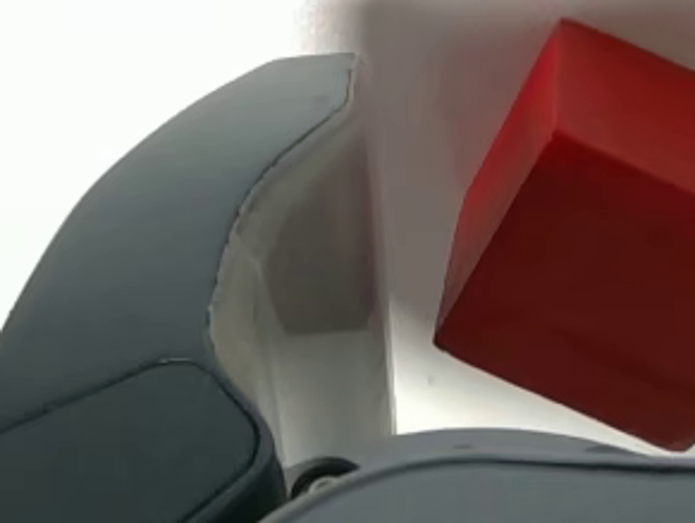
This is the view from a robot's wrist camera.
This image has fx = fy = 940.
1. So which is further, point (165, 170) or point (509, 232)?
Probably point (509, 232).
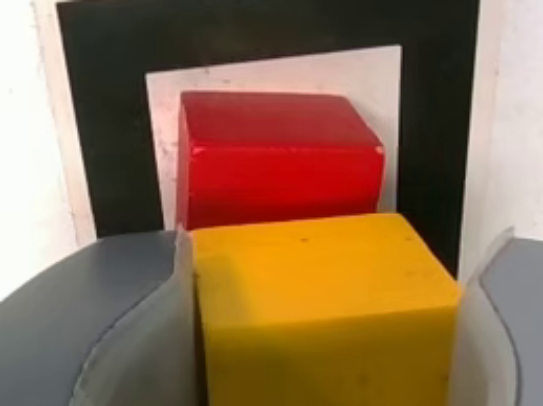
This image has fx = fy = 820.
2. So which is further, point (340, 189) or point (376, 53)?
Probably point (376, 53).
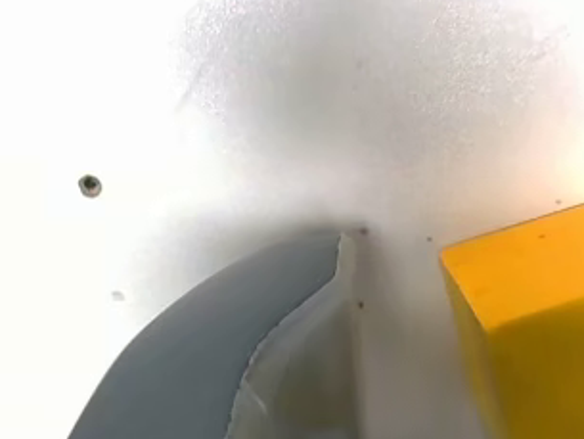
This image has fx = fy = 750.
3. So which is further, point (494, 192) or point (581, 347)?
Probably point (494, 192).
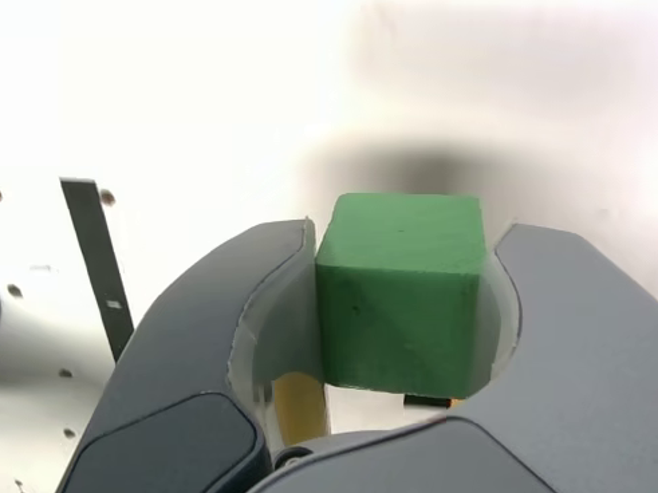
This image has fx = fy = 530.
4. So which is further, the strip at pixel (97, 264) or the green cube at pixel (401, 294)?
Probably the strip.
